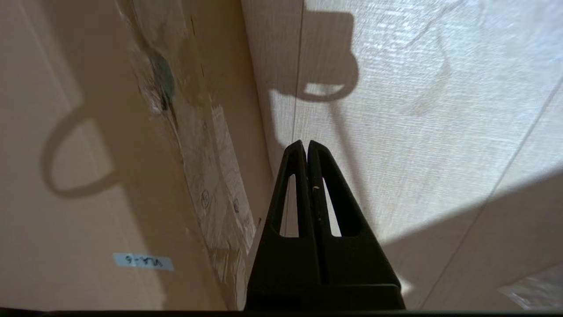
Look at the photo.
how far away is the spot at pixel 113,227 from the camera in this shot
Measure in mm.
151
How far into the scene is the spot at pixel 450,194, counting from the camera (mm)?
282
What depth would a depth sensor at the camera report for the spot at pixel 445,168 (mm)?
267
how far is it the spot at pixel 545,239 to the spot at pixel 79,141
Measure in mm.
409
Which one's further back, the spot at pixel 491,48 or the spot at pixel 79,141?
spot at pixel 491,48
